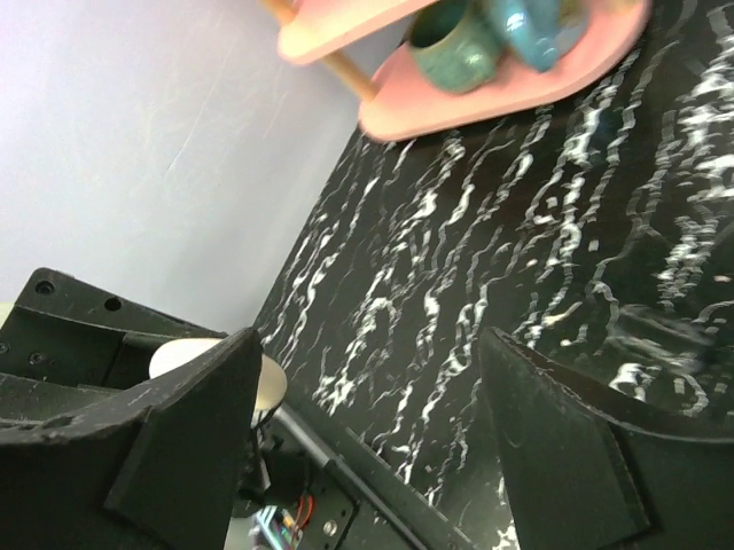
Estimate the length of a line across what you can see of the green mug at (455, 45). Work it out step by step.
True size: about 8.6 cm
Edge pixels: (420, 69), (486, 25)
Apparent size = sqrt((486 - 420)^2 + (69 - 25)^2) = 79 px
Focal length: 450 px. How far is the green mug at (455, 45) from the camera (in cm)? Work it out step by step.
Depth = focal length * true size / apparent size = 450 * 8.6 / 79 = 49.0 cm
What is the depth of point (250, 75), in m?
0.669
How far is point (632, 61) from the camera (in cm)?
45.8
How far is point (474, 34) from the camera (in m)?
0.485
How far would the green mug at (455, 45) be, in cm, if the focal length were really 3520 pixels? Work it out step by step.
Depth = focal length * true size / apparent size = 3520 * 8.6 / 79 = 383.2 cm
